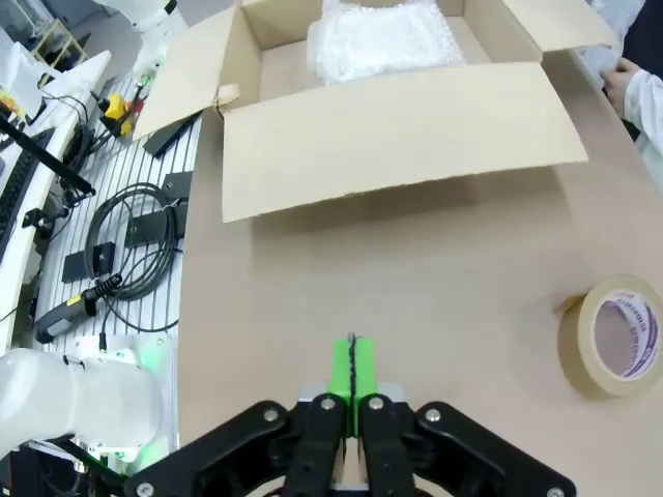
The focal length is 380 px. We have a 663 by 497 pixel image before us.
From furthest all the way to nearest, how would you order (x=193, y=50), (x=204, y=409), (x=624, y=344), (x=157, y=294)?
(x=157, y=294) → (x=193, y=50) → (x=204, y=409) → (x=624, y=344)

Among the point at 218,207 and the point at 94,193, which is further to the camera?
the point at 94,193

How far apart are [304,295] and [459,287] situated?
0.157 metres

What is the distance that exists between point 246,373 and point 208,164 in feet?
0.955

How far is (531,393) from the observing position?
0.936 feet

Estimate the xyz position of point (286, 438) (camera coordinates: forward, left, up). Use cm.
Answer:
(9.5, 0.9, -4.9)

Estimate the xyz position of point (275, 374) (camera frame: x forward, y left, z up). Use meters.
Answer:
(0.369, 0.047, -0.116)

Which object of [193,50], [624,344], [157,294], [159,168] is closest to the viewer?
[624,344]

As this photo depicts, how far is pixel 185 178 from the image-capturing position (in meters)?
0.683

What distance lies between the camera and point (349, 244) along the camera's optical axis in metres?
0.394

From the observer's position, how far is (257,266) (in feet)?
1.377

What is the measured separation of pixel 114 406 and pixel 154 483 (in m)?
0.459

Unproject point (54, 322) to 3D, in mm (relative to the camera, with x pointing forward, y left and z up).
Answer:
(591, 513, -121)

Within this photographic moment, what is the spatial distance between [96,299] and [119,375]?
20.0 centimetres

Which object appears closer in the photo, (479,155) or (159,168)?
(479,155)

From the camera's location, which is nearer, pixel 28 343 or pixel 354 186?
pixel 354 186

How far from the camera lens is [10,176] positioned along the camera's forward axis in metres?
0.749

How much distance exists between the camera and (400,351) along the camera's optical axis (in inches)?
13.35

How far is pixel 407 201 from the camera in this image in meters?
0.390

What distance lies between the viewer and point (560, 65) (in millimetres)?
384

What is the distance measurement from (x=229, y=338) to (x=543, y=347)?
32.0 centimetres

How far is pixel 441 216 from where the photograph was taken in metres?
0.372

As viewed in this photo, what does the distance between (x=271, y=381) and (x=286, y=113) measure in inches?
10.63
